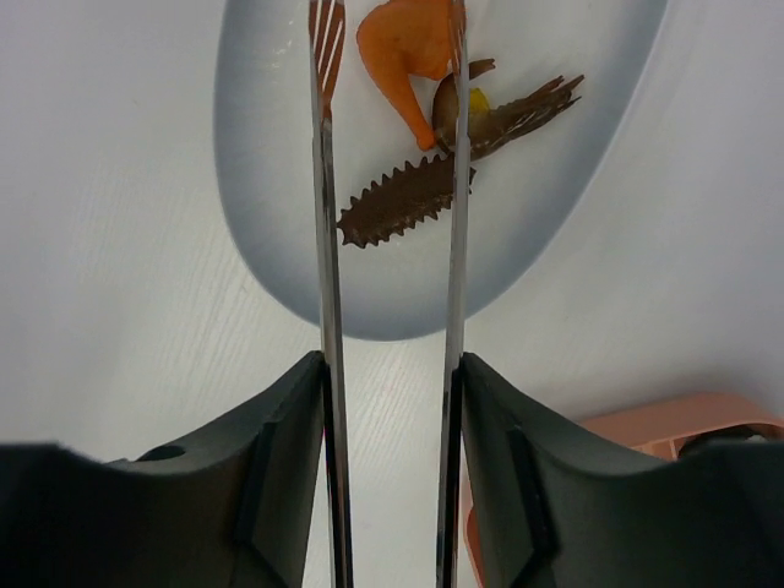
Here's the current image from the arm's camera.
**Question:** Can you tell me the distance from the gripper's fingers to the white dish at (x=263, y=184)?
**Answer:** 14.9 cm.

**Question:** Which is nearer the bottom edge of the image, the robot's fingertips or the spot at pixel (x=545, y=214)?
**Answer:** The robot's fingertips.

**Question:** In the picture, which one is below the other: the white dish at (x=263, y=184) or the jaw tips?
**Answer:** The jaw tips.

